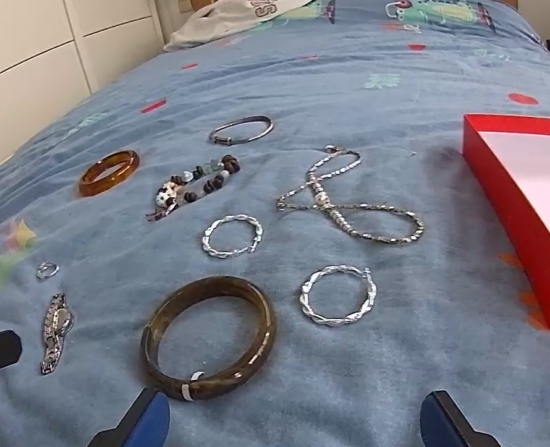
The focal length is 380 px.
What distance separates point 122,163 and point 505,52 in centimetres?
82.9

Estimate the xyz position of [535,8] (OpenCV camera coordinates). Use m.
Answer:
(1.183, -1.099, 1.287)

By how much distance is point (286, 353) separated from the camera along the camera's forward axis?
0.17 meters

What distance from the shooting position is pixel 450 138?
32.0 centimetres

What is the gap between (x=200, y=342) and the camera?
190mm

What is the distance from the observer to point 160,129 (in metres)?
0.47

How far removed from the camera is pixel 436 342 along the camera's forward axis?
0.520ft

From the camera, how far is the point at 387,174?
10.89 inches

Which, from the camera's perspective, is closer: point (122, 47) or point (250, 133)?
point (250, 133)

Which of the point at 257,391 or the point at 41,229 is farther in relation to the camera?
the point at 41,229

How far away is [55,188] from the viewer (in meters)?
0.41

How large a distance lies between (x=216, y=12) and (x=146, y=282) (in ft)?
5.01

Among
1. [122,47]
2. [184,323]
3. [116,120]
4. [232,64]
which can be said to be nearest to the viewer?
[184,323]

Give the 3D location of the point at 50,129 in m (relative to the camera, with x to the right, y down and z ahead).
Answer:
(-0.523, -0.242, 0.771)

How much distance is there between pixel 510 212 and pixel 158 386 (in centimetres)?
22.1

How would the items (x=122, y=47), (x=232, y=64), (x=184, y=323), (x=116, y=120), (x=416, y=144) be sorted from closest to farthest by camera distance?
(x=184, y=323) < (x=416, y=144) < (x=116, y=120) < (x=232, y=64) < (x=122, y=47)

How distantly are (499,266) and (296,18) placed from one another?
135.6 cm

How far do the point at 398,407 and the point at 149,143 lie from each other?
405mm

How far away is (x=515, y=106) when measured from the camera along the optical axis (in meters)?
0.40

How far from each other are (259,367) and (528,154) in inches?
11.79

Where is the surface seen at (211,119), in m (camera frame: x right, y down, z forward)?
(-0.079, -0.132, 0.460)

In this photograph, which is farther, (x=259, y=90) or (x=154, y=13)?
(x=154, y=13)

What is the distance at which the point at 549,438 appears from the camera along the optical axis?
4.22 inches
